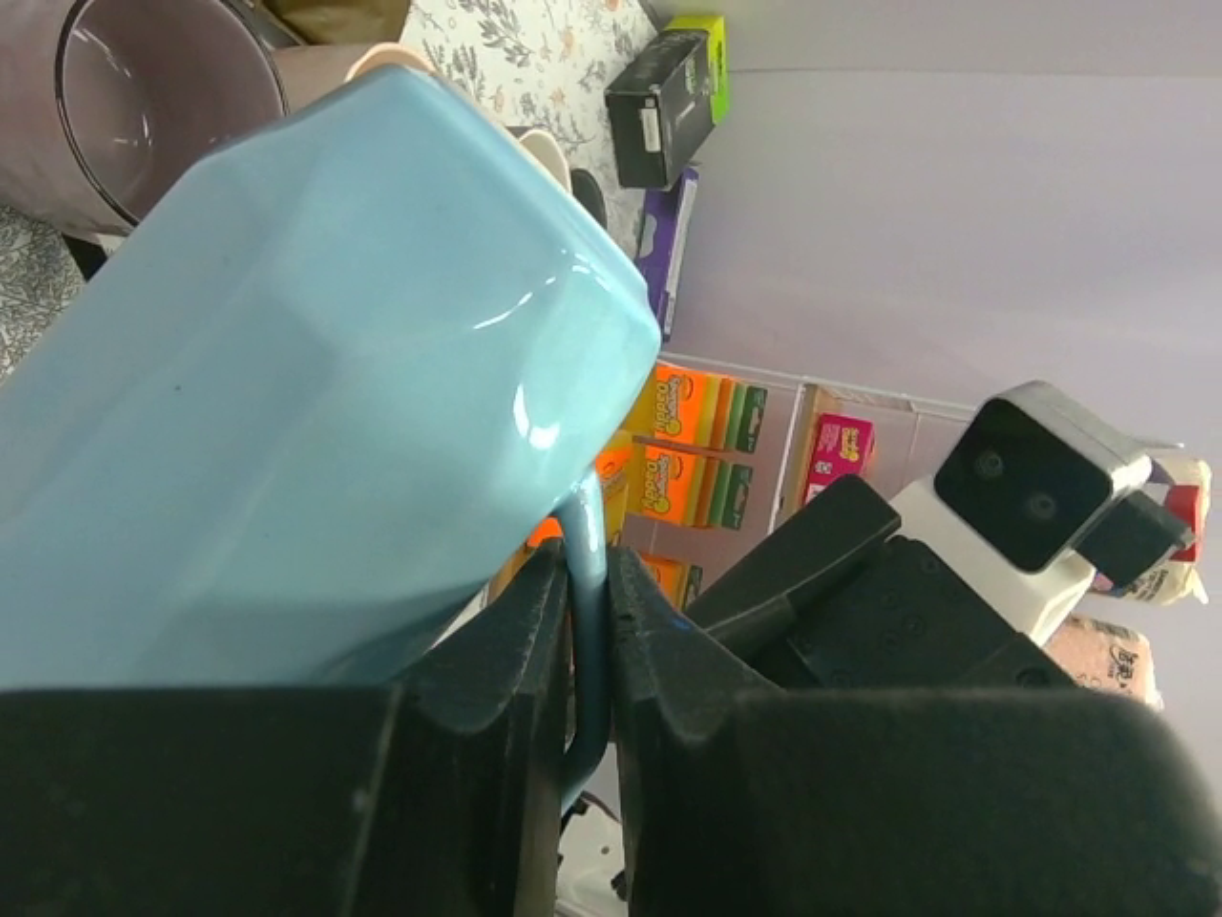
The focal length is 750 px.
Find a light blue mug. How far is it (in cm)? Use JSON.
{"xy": [363, 354], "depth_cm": 8.9}
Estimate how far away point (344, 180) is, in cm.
9.3
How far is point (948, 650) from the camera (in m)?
0.202
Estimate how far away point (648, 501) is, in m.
0.757
